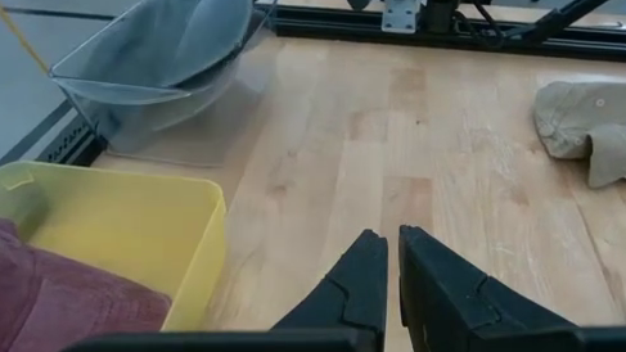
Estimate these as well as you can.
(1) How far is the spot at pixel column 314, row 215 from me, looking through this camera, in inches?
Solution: 15.1 in
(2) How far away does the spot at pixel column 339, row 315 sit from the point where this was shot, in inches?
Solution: 2.4 in
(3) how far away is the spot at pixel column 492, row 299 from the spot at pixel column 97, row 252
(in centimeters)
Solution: 36.6 cm
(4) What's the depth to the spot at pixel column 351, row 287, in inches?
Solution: 2.8 in
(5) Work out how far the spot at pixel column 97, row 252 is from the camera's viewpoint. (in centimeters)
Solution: 36.3 cm
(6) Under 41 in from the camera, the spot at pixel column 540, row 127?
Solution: Yes
